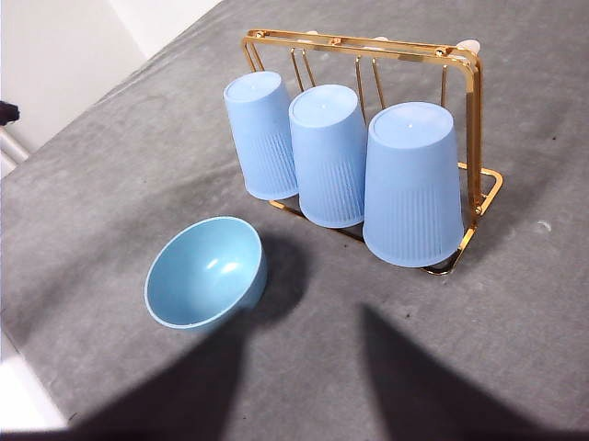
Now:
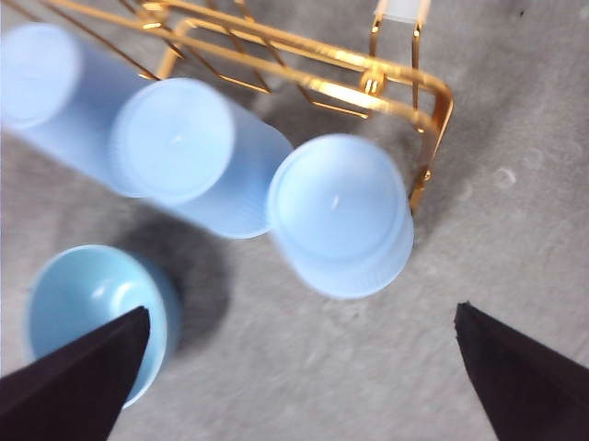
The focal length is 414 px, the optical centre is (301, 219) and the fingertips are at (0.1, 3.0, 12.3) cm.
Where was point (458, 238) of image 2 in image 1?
[503, 264]
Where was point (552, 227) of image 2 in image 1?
[583, 262]
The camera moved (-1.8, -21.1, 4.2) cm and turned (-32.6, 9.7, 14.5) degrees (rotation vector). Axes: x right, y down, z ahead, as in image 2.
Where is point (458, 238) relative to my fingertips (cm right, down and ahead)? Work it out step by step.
Match in image 1: (503, 264)
Lens distortion: small
With the camera's turn undone = (503, 264) rotated by (32.6, -9.7, -14.5) degrees = (416, -29)
Parallax in y = -29 − 238 = -267 px
Pixels from centre = -29 − 219 = -248 px
Depth = (focal length × move down − pixels from centre × move ahead) / parallax = (414 × (-21.1) − (-248) × 4.2) / (-267) = (-8735.4 − (-1041.6)) / (-267) = -7693.8 / (-267) = 28.8 cm
Right of the camera = (x − centre x) × depth / focal length = (458 − 301) × 28.8 / 414 = 10.9 cm
Down from the camera = (y − centre y) × depth / focal length = (238 − 219) × 28.8 / 414 = 1.3 cm
Offset = (right, down, depth) − fingertips = (10.9, 1.3, 28.8) − (0.1, 3.0, 12.3) = (10.8, -1.7, 16.5) cm
Would closing now pinch that exact spot? no
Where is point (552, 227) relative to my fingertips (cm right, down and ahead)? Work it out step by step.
Match in image 1: (583, 262)
Lens distortion: small
With the camera's turn undone = (583, 262) rotated by (32.6, -9.7, -14.5) degrees = (495, -51)
Parallax in y = -51 − 227 = -278 px
Pixels from centre = -51 − 219 = -270 px
Depth = (focal length × move down − pixels from centre × move ahead) / parallax = (414 × (-21.1) − (-270) × 4.2) / (-278) = (-8735.4 − (-1134)) / (-278) = -7601.4 / (-278) = 27.3 cm
Right of the camera = (x − centre x) × depth / focal length = (552 − 301) × 27.3 / 414 = 16.6 cm
Down from the camera = (y − centre y) × depth / focal length = (227 − 219) × 27.3 / 414 = 0.5 cm
Offset = (right, down, depth) − fingertips = (16.6, 0.5, 27.3) − (0.1, 3.0, 12.3) = (16.5, -2.5, 15.0) cm
Would closing now pinch that exact spot? no
